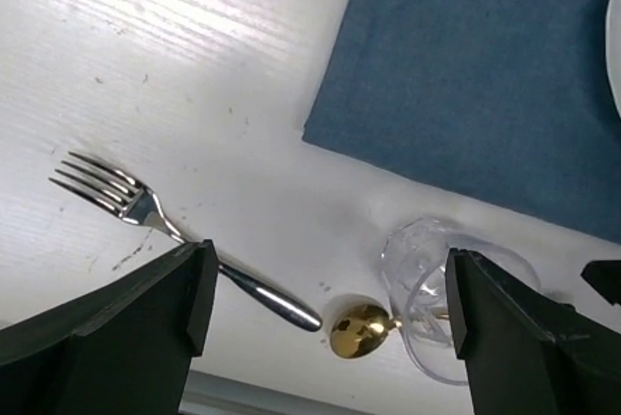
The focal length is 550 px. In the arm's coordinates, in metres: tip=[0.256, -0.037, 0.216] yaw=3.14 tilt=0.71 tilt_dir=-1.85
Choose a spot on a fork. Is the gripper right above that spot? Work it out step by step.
Fork: at (107, 187)
Where the gripper would land: (266, 158)
Gap right in the image ≈ -0.095 m
Gap up in the image ≈ -0.015 m
Image right, in the arm's axes = (cos(yaw), sin(yaw)) = (cos(3.14), sin(3.14)) = (-1.000, 0.002)
Image up, in the arm's axes = (-sin(yaw), cos(yaw)) = (-0.002, -1.000)
Move = gap right · image right + gap up · image up = -0.095 · (-1.000, 0.002) + (-0.015) · (-0.002, -1.000) = (0.095, 0.015) m
Target = tip + move = (0.256, -0.037) + (0.095, 0.015) = (0.351, -0.022) m
Distance to move = √(0.095² + 0.015²) = 0.096 m
Lined up (within 0.02 m)? 0.096 ≥ 0.02, so no
